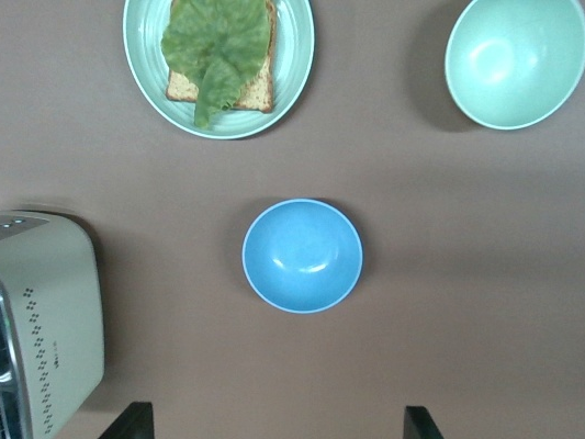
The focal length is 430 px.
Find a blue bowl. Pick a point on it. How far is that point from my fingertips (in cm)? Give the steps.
Where the fingertips would meet: pixel (279, 428), depth ~ 16.4 cm
Blue bowl: pixel (301, 255), depth ~ 52.2 cm
Forward = object depth - fingertip depth = 52.2 - 16.4 = 35.8 cm
Right of the fingertips ~ 0.4 cm
Down from the fingertips ~ -7.8 cm
Distance = sqrt(forward**2 + right**2 + down**2) = sqrt(35.8**2 + 0.4**2 + (-7.8)**2) = 36.6 cm
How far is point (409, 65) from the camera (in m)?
0.46
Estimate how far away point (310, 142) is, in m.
0.49
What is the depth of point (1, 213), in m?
0.50
